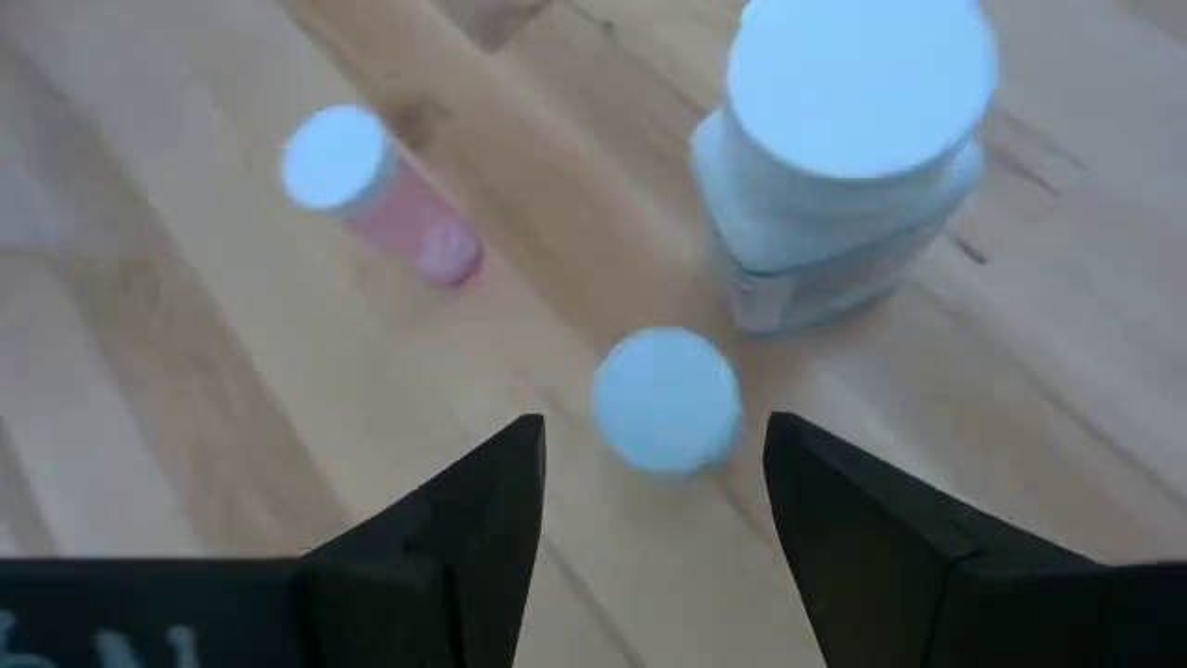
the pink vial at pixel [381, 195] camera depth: 14 centimetres.
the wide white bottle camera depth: 9 centimetres.
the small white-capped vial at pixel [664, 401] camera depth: 11 centimetres.
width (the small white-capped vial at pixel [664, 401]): 3 centimetres.
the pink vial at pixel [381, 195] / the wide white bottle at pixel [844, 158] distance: 10 centimetres.
